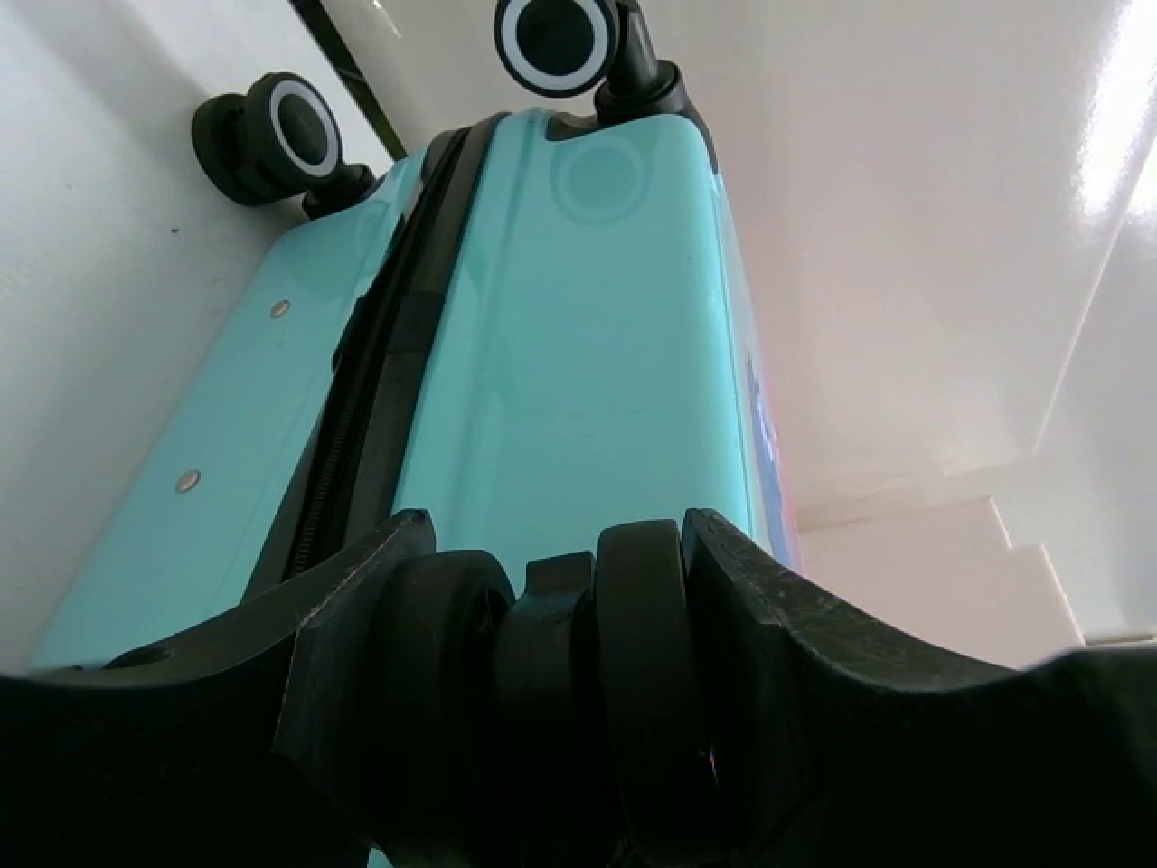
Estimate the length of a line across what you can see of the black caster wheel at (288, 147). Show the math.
Actual size ≈ 6.9 cm
Endpoints: (221, 190), (334, 118)
Size in pixels = √((334 − 221)² + (190 − 118)²) = 134 px
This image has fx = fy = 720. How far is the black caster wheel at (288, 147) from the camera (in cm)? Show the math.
Distance from the camera = focal length × actual size ÷ size in pixels = 720 × 6.9 ÷ 134 = 37.1 cm
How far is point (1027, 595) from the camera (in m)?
0.838
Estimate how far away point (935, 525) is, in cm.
92.4
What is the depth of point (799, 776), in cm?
6.9
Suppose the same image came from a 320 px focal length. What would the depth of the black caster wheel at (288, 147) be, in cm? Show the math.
Distance from the camera = focal length × actual size ÷ size in pixels = 320 × 6.9 ÷ 134 = 16.5 cm
